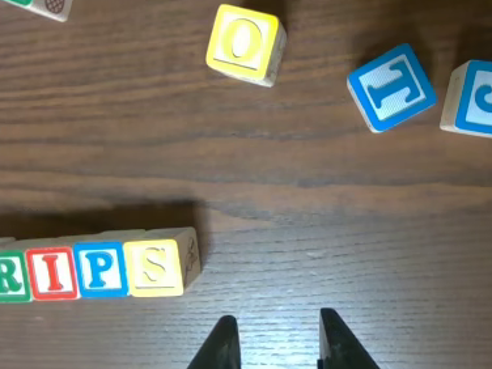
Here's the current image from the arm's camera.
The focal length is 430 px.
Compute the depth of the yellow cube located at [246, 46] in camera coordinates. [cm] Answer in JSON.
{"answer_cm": 19.8}
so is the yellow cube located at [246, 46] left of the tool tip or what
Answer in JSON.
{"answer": true}
